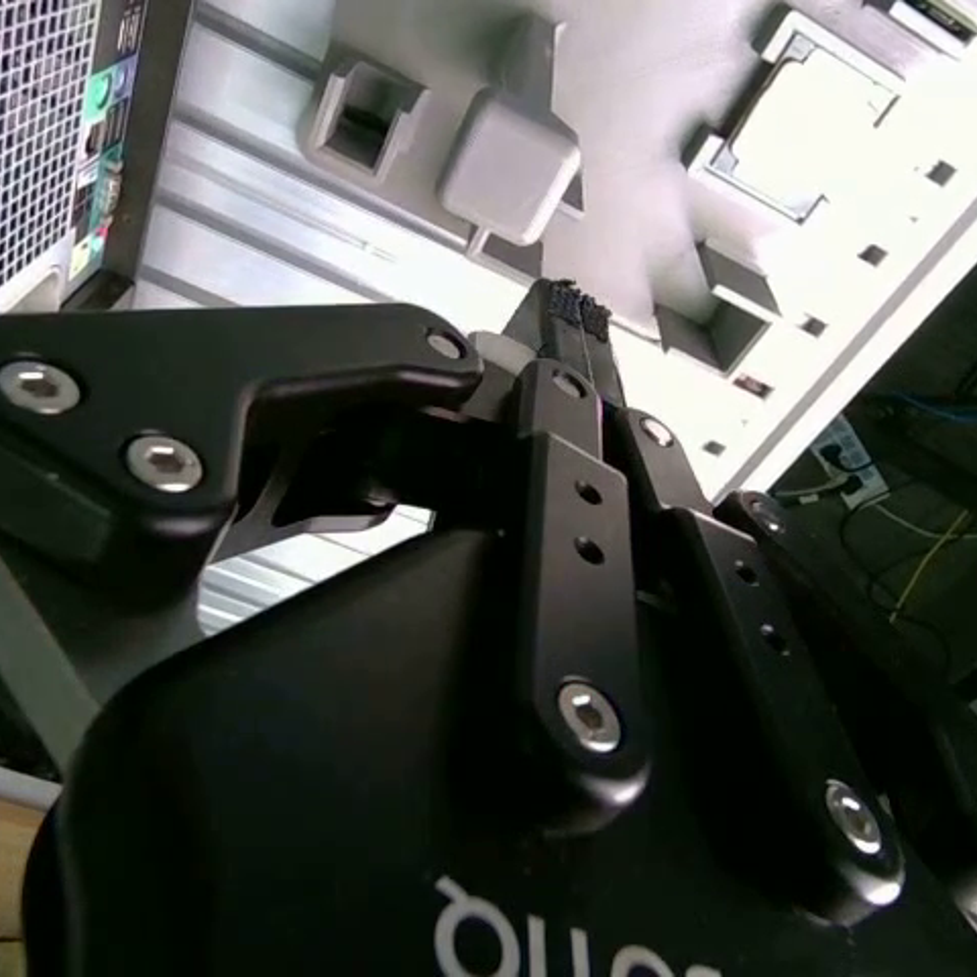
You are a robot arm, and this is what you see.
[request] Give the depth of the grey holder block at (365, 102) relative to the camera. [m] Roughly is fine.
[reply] About 0.31 meters
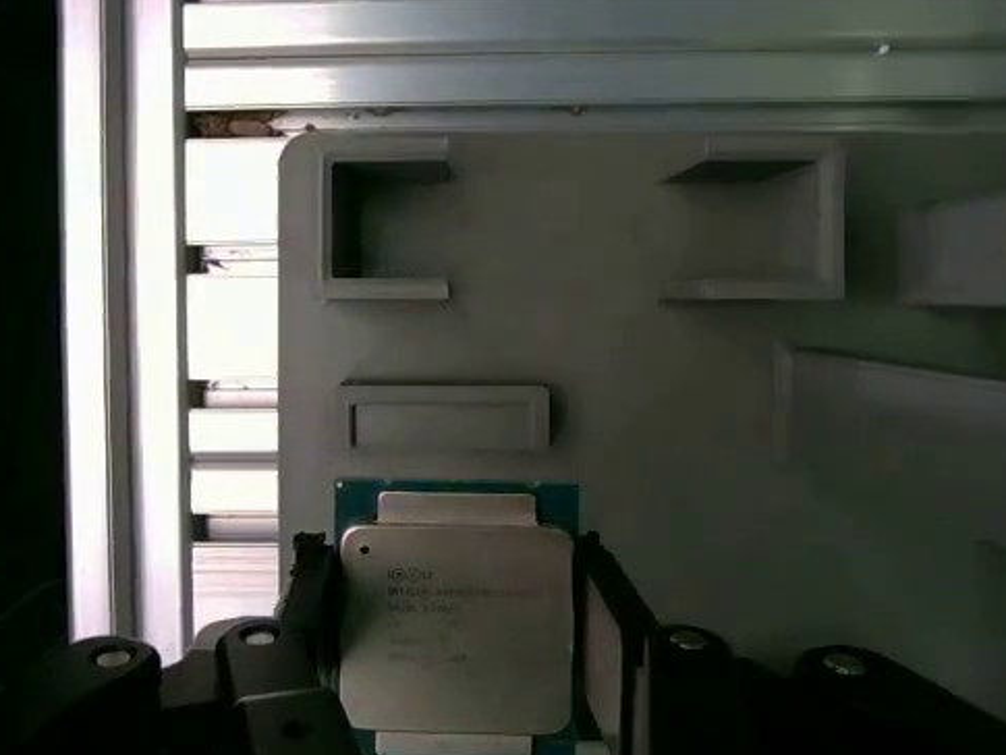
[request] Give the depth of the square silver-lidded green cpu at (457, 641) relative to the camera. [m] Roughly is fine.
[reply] About 0.15 meters
